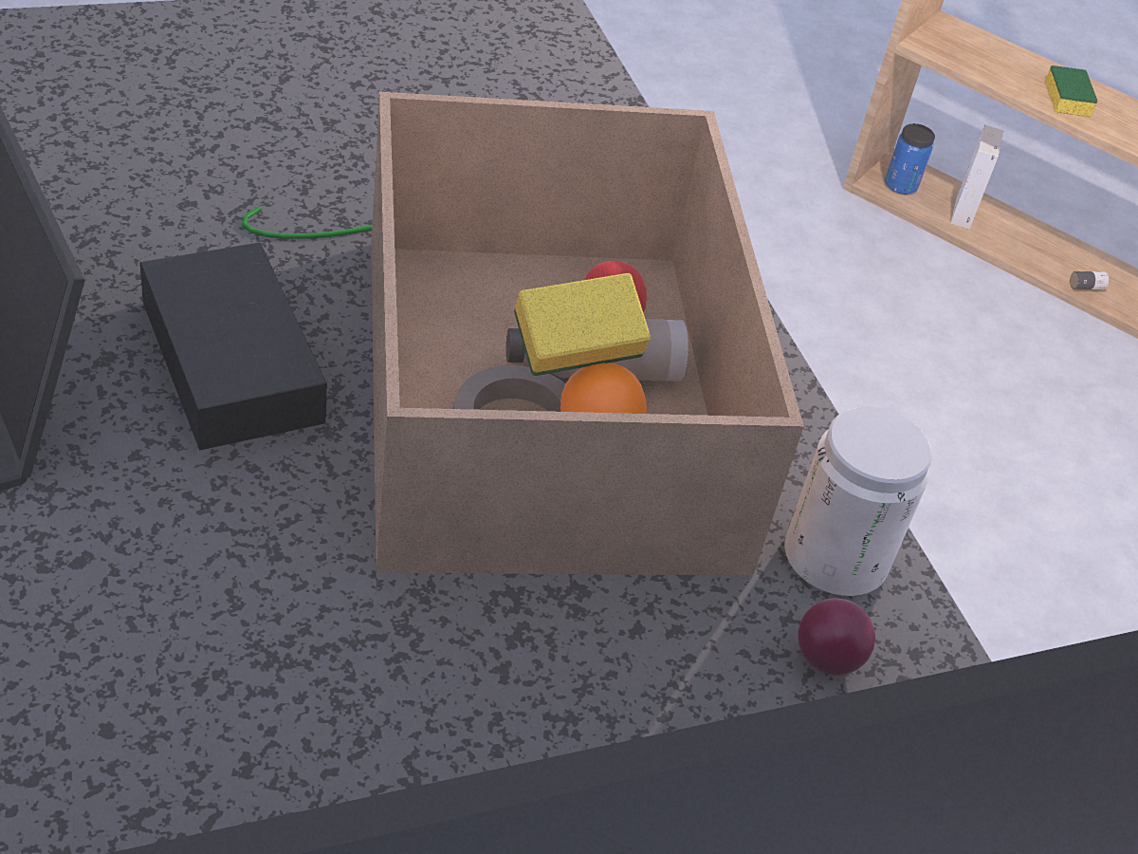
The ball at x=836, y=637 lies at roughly one hundred fourteen centimetres from the camera.
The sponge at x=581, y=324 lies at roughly one hundred twenty-three centimetres from the camera.
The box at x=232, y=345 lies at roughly one hundred twenty-eight centimetres from the camera.
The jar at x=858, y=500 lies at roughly one hundred sixteen centimetres from the camera.
